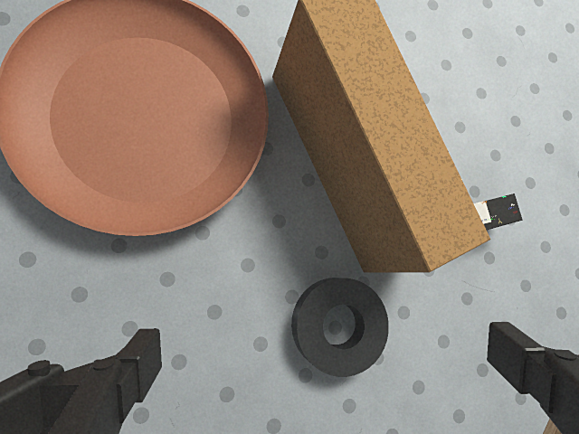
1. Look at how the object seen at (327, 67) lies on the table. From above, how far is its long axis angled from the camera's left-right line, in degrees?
65 deg
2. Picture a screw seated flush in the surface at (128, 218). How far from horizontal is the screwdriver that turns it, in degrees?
57 deg
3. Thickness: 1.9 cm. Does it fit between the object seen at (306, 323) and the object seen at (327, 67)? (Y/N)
N
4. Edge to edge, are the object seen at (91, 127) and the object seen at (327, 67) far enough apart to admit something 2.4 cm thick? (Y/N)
N
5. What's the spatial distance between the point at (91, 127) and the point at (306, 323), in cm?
21.0 cm
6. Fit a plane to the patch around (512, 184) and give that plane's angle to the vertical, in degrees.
90 deg
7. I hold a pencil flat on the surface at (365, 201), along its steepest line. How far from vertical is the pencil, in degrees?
0 deg
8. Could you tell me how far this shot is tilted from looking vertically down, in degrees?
14 deg
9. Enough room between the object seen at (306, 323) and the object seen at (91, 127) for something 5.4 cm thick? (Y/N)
Y
